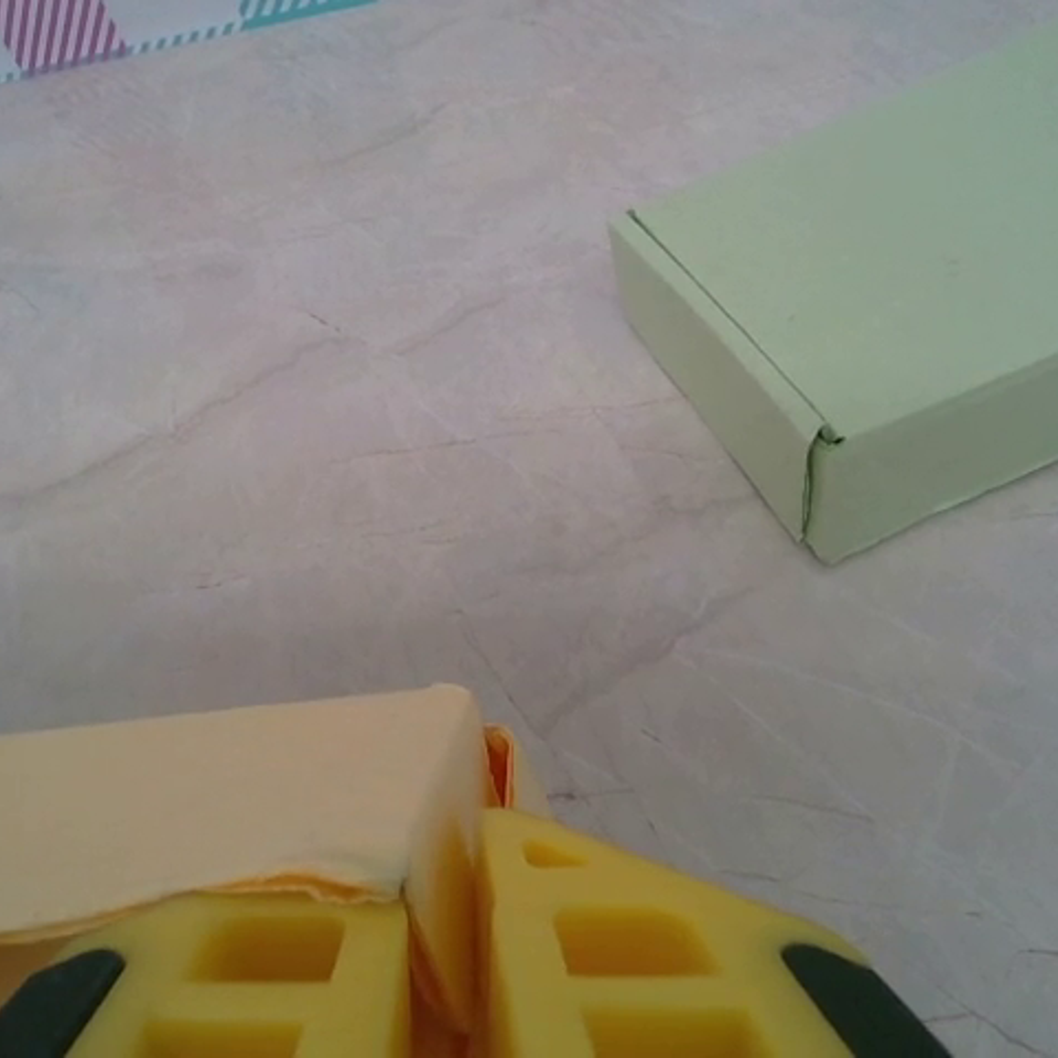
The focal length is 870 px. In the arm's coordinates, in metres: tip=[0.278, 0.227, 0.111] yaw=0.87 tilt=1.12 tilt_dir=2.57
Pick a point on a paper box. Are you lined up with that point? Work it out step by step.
Paper box: pixel (69, 816)
Going straight down, the gripper lands at: (446, 858)
Offset right in the image ≈ -0.040 m
Offset up in the image ≈ 0.006 m
Image right, in the arm's axes = (cos(yaw), sin(yaw)) = (cos(0.87), sin(0.87)) = (0.645, 0.764)
Image up, in the arm's axes = (-sin(yaw), cos(yaw)) = (-0.764, 0.645)
Move = offset right · image right + offset up · image up = -0.040 · (0.645, 0.764) + 0.006 · (-0.764, 0.645) = (-0.030, -0.027) m
Goal = tip + move = (0.278, 0.227) + (-0.030, -0.027) = (0.248, 0.200) m
Length of the move = √((-0.030)² + (-0.027)²) = 0.040 m
Lined up (within 0.02 m)? 0.040 ≥ 0.02, so no
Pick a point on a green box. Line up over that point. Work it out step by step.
Green box: pixel (929, 287)
Going straight down, the gripper lands at: (446, 858)
Offset right in the image ≈ 0.102 m
Offset up in the image ≈ 0.137 m
Image right, in the arm's axes = (cos(yaw), sin(yaw)) = (cos(0.87), sin(0.87)) = (0.645, 0.764)
Image up, in the arm's axes = (-sin(yaw), cos(yaw)) = (-0.764, 0.645)
Move = offset right · image right + offset up · image up = 0.102 · (0.645, 0.764) + 0.137 · (-0.764, 0.645) = (-0.039, 0.166) m
Goal = tip + move = (0.278, 0.227) + (-0.039, 0.166) = (0.239, 0.393) m
Length of the move = √((-0.039)² + 0.166²) = 0.171 m
Lined up already (within 0.02 m)? 0.171 ≥ 0.02, so no
